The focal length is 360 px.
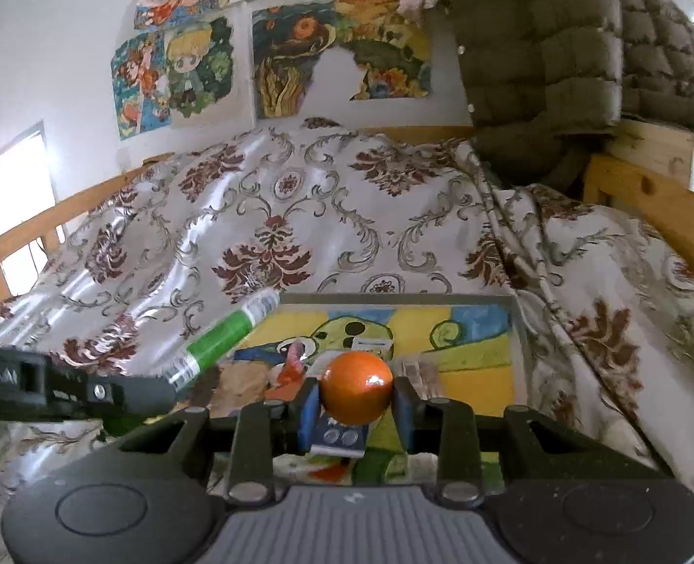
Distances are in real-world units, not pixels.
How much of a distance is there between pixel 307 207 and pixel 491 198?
318 mm

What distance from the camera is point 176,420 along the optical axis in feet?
0.257

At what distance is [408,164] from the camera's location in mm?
641

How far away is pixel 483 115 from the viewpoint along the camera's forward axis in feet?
2.205

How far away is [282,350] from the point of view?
41.7cm

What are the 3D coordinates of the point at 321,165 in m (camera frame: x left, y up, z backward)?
(0.048, 0.219, -0.654)

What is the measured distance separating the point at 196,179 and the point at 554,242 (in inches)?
25.76

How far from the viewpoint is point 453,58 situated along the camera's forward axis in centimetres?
86.7

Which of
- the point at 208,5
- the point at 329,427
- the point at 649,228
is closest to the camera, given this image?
the point at 329,427

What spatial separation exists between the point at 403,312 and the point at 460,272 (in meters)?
0.135

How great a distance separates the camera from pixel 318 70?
92.6 centimetres

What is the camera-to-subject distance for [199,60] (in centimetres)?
92.4

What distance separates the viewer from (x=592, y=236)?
1.144 ft

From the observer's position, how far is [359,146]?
0.686 m

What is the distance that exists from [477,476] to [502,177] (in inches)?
27.47

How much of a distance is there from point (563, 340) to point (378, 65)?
0.923 meters

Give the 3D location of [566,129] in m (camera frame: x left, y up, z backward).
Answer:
(-0.328, 0.235, -0.438)

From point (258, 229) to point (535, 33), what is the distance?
1.988ft

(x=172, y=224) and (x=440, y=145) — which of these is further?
(x=440, y=145)

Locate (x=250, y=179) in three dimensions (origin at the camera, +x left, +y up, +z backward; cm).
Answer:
(18.2, 19.5, -64.7)

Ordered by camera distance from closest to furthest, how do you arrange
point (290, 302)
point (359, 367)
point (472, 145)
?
point (359, 367) → point (290, 302) → point (472, 145)

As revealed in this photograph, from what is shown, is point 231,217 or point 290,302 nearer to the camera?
point 290,302
